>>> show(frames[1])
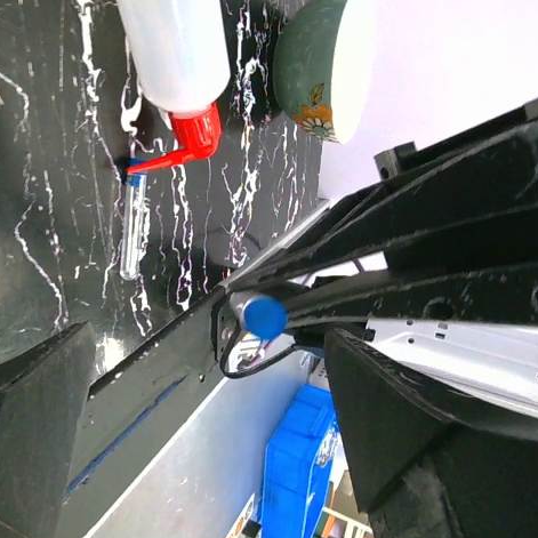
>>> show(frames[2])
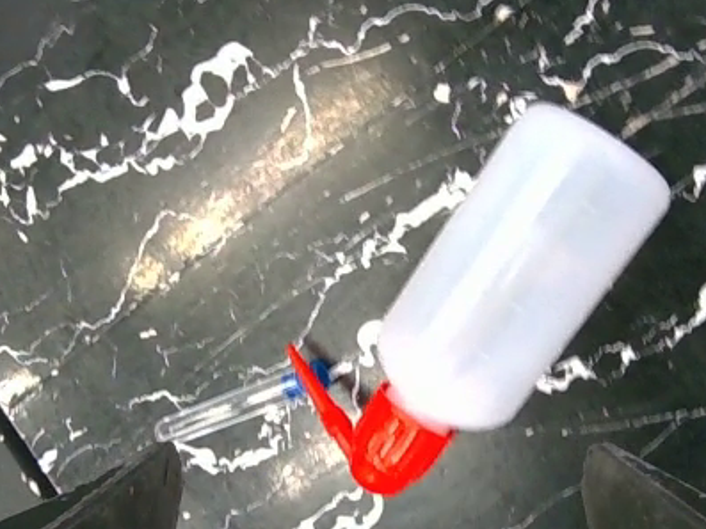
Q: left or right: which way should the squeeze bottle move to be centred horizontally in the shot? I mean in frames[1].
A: Right
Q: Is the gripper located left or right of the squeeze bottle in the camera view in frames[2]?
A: Left
